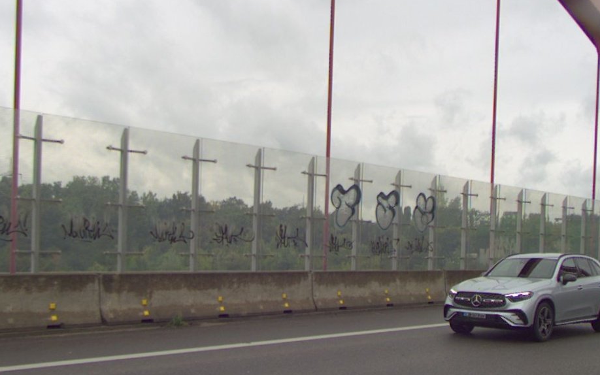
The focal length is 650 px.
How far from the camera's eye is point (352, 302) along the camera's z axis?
57.7ft

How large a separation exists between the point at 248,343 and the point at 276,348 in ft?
2.07

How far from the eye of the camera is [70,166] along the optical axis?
13.5 m

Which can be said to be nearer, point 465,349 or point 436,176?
point 465,349

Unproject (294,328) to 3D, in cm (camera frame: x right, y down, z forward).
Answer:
(-11, 279, 1313)

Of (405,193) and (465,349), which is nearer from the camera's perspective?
(465,349)

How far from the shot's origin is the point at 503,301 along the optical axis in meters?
12.2

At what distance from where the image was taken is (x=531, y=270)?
1429 cm

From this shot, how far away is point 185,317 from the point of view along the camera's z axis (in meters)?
13.4

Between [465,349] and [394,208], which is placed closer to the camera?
[465,349]

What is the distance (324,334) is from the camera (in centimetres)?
1209

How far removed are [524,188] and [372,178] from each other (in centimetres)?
944

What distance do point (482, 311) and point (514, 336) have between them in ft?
2.89

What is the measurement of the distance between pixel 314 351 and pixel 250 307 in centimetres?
530

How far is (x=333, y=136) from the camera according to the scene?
2121 centimetres

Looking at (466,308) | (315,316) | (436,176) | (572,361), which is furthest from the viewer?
(436,176)

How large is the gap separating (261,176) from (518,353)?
28.8ft

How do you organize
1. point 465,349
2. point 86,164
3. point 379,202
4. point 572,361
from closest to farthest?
1. point 572,361
2. point 465,349
3. point 86,164
4. point 379,202

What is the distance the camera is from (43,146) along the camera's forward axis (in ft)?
43.5

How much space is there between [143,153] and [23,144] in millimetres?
2776

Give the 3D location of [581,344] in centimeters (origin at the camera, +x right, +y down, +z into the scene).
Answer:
(492, 266, 1145)

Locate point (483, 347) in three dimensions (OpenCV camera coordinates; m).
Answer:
(3.10, 2.61, 10.98)

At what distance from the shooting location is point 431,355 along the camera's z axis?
9930 mm
